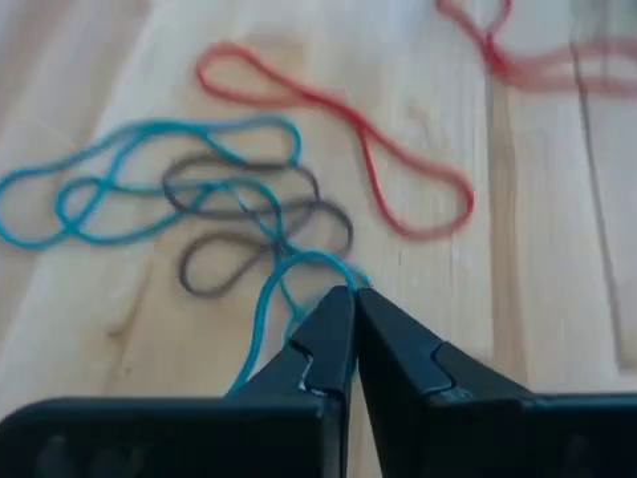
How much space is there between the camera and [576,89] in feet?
0.662

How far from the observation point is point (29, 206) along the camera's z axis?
18.1 centimetres

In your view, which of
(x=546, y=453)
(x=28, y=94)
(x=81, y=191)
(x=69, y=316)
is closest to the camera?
(x=546, y=453)

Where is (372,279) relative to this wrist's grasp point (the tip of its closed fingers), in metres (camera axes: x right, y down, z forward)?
(0.009, -0.003, 0.055)

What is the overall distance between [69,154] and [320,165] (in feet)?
0.367

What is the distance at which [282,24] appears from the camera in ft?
0.734

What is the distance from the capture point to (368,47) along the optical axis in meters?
0.216

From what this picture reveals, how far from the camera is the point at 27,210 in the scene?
180 mm

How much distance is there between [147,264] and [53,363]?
4.7 cm

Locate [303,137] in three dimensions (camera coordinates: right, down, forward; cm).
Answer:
(-0.7, -4.5, 19.3)

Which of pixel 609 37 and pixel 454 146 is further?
pixel 609 37

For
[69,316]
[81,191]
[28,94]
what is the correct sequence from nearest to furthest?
[69,316], [81,191], [28,94]

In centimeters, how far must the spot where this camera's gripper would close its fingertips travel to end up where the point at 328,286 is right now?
5.5

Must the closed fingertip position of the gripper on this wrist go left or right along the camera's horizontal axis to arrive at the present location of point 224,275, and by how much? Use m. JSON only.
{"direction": "left", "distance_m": 0.047}

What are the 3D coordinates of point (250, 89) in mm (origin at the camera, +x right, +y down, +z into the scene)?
(-32, -71, 205)

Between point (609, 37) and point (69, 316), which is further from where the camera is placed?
point (609, 37)

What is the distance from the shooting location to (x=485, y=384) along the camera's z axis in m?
0.061

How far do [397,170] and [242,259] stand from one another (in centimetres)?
7.5

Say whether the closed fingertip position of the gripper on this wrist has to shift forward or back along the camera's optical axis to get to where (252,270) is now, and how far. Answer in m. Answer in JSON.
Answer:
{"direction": "forward", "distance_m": 0.057}

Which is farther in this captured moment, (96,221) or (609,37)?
(609,37)

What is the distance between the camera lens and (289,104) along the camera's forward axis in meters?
0.201

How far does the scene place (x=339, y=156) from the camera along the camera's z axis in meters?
0.188

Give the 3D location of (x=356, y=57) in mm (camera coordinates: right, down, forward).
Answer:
(19, -90, 213)

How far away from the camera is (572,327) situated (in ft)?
0.509

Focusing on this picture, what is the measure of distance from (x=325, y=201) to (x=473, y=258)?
0.205 ft

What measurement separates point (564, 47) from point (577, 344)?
0.150m

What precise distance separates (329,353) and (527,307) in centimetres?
11.6
